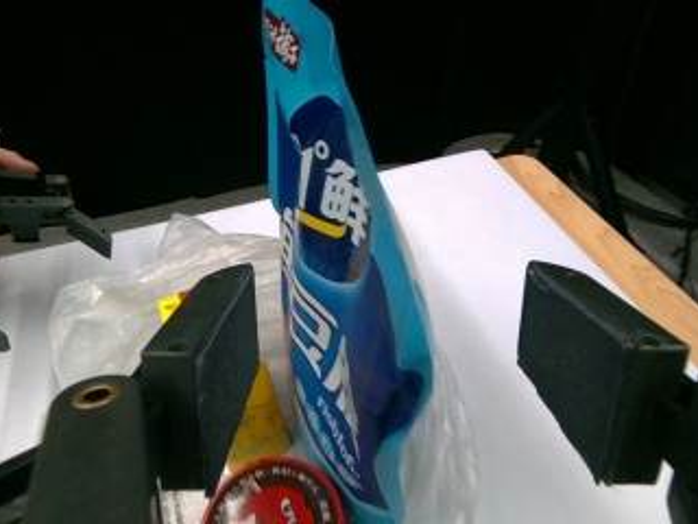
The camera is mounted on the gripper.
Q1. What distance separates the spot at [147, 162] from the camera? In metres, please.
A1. about 1.207 metres

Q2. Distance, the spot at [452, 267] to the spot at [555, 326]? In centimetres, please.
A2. about 32.7 centimetres

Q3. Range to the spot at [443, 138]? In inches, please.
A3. about 55.4 inches

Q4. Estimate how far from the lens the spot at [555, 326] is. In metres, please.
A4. about 0.086 metres

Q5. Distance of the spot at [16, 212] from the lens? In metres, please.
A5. about 0.338 metres

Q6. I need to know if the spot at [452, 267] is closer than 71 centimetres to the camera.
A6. yep

